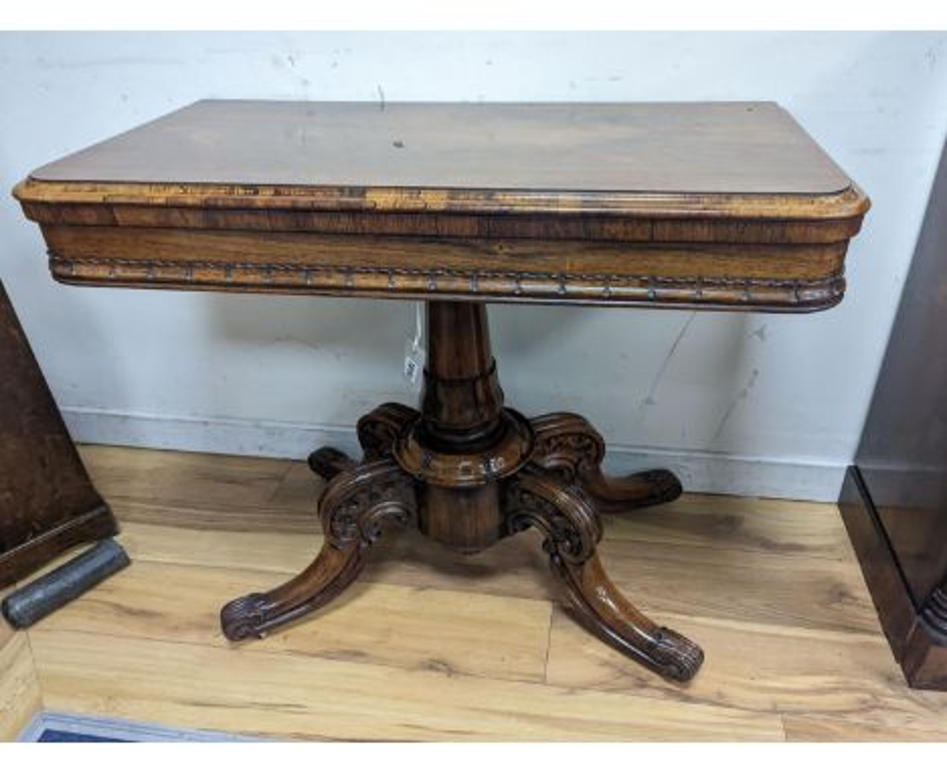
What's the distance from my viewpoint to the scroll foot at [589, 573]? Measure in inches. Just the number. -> 56.1
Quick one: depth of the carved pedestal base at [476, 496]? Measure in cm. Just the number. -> 140.5
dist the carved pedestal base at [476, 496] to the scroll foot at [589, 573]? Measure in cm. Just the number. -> 17.3
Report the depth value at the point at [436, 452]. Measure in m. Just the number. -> 1.397
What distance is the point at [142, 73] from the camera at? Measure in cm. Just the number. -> 148.1
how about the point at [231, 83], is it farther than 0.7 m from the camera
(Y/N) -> Y
